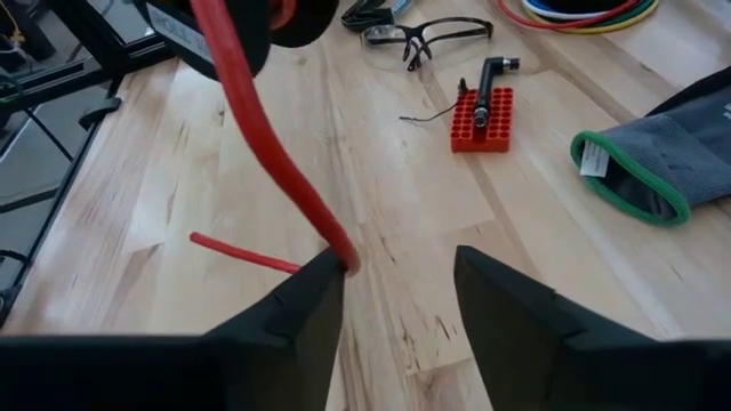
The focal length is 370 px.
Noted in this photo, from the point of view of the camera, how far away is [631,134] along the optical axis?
0.244 meters

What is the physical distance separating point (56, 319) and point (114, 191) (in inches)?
5.59

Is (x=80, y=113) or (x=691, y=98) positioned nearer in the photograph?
(x=691, y=98)

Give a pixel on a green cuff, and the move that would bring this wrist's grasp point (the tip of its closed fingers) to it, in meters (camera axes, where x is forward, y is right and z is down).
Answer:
(632, 155), offset (0.113, 0.152, -0.046)

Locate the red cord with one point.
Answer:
[268,136]

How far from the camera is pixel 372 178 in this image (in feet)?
1.006

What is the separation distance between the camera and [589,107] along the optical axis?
296mm

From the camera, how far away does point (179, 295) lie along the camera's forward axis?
11.02 inches

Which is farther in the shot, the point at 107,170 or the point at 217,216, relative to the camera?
the point at 107,170

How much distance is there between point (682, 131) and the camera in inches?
9.55

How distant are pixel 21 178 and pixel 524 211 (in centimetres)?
266.6

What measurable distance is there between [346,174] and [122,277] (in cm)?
20.6

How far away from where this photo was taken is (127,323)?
0.903ft

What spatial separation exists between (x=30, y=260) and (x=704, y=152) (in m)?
0.552

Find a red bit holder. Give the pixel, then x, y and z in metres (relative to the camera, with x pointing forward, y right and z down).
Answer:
(498, 123), at (0.289, 0.106, -0.061)

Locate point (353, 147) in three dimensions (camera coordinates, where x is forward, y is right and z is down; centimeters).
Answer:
(33.7, -0.9, -4.9)

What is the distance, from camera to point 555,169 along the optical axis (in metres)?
0.267

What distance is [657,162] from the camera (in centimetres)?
21.9

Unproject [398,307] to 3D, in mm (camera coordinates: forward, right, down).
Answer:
(232, 21, 66)

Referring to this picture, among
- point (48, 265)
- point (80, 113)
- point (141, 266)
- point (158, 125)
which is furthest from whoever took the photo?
point (80, 113)
